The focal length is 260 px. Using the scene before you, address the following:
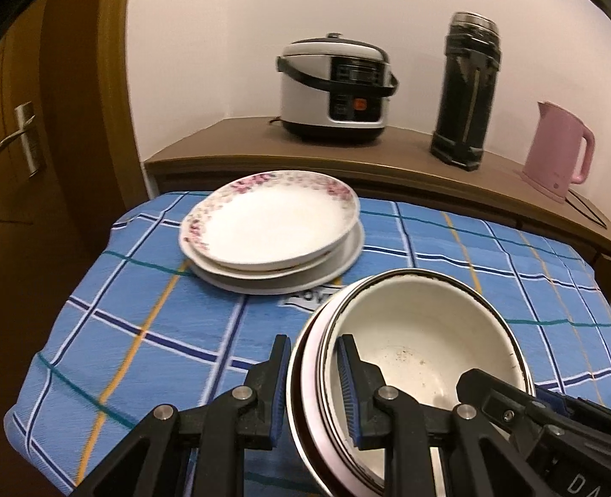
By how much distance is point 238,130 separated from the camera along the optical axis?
1.819 feet

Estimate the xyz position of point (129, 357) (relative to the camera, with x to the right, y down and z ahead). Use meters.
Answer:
(-0.143, 0.083, 0.163)

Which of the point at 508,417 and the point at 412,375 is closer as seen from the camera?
the point at 508,417

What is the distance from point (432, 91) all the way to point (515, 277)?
0.602 metres

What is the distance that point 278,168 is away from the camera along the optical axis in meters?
0.398

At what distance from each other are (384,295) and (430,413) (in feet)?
0.215

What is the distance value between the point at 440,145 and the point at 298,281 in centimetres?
41.8

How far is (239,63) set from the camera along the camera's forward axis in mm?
620

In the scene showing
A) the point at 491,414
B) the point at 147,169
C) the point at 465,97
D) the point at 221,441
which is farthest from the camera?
the point at 147,169

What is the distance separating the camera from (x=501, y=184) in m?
0.395

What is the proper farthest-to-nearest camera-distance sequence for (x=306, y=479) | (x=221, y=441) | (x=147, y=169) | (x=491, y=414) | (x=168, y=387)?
(x=147, y=169), (x=168, y=387), (x=306, y=479), (x=491, y=414), (x=221, y=441)

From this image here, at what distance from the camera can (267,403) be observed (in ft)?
0.236

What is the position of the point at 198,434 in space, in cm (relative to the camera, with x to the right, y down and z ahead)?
(-3.3, 5.4, 5.9)

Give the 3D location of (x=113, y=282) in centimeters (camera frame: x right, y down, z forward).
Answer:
(-21.0, 3.1, 22.7)

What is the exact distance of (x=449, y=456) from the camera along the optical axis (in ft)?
0.162

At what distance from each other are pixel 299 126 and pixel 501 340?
43.8 centimetres

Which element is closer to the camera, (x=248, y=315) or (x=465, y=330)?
(x=465, y=330)

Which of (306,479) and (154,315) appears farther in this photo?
(154,315)

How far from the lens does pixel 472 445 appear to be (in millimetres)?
43

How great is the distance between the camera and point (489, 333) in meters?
0.110

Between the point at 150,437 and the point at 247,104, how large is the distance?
0.829 metres

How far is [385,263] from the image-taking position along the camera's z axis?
26.3 cm

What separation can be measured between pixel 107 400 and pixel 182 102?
591 millimetres
